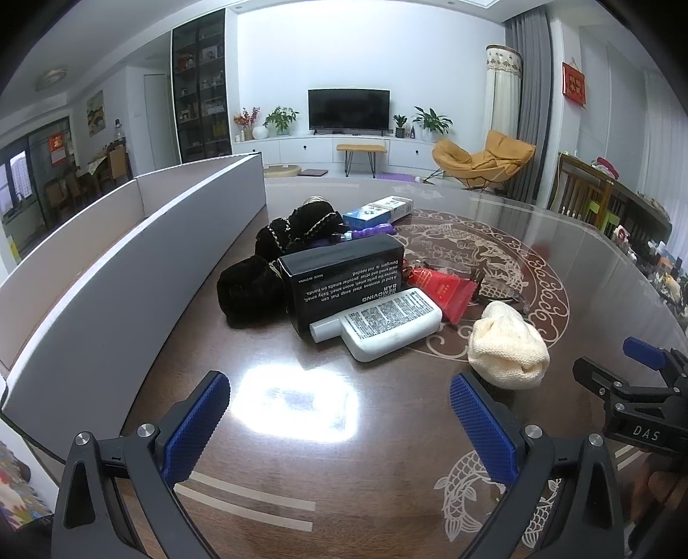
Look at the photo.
| pixel of the dark round table | (301, 473) |
| blue-white box pixel | (379, 210) |
| distance camera to the red packet at (443, 287) | 23.4 cm |
| white cardboard box wall pixel | (129, 258) |
